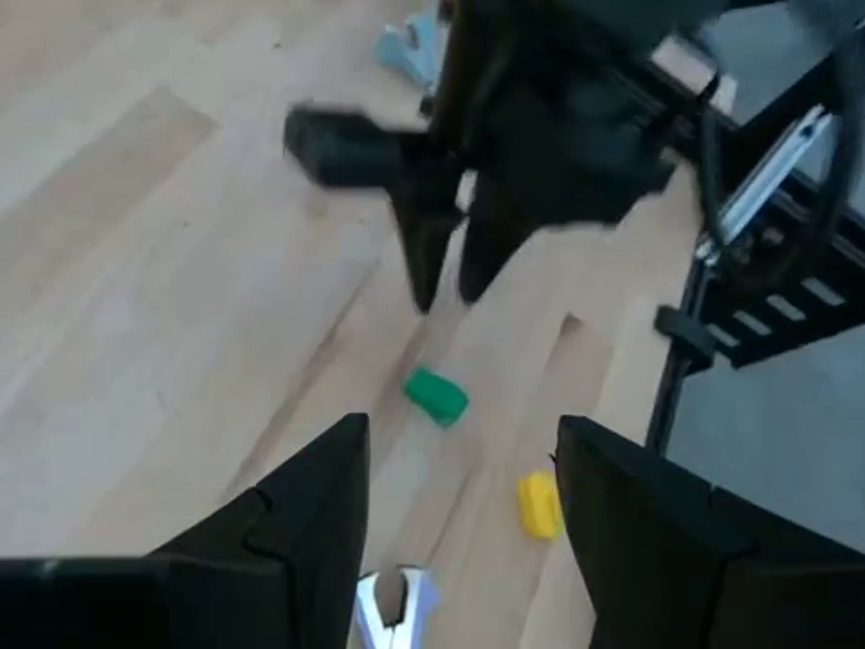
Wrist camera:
(1) Please say distance from gripper finger tip until the small yellow block seen at [541, 520]. Measure in m. Reply in plain English.
Solution: I'd put it at 0.271 m.
